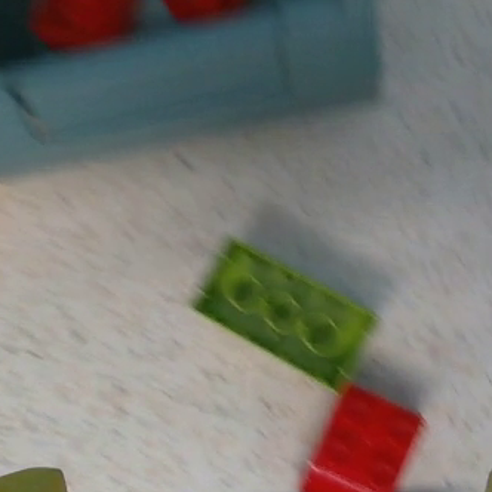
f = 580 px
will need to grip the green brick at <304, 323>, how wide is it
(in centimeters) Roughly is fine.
roughly 3 centimeters
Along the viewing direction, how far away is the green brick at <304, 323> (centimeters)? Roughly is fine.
roughly 21 centimeters
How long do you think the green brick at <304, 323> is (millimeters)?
roughly 63 millimeters
